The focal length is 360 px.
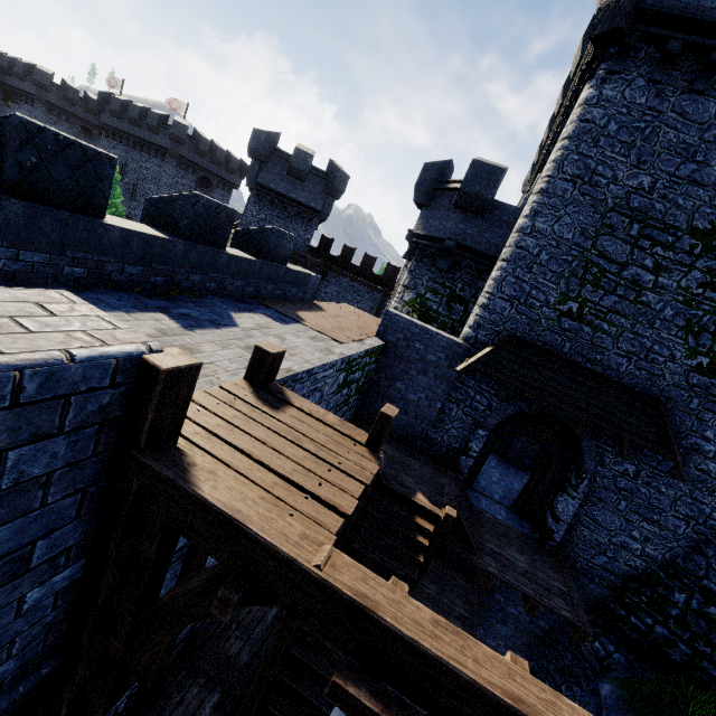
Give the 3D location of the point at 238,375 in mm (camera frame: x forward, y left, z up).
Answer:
(4895, 1629, -237)

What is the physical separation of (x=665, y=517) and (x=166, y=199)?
1537cm

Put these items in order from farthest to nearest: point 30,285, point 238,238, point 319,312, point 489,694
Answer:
point 319,312
point 238,238
point 30,285
point 489,694

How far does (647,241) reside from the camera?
31.9 ft

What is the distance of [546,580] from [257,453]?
10.3 metres

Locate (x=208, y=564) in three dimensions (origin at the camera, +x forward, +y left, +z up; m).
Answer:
(6.19, 2.58, -3.57)

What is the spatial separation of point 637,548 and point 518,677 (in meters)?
12.3

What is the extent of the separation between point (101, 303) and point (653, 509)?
14.4 meters

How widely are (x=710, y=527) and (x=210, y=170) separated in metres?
47.9

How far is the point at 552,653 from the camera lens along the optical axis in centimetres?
1139

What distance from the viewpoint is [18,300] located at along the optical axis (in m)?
2.12

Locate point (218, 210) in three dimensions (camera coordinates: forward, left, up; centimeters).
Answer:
(789, 307, 324)

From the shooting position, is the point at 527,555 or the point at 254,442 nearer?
the point at 254,442

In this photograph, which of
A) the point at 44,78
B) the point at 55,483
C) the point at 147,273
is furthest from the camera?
the point at 44,78

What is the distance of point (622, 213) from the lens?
982 centimetres

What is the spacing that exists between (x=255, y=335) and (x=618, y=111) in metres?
11.2

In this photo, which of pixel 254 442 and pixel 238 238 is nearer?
pixel 254 442

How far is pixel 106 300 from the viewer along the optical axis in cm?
550

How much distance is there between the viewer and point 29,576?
2.15 metres

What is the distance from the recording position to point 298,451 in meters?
3.45

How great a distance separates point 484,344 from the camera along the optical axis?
11.3m

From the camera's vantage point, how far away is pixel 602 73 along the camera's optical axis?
9703mm
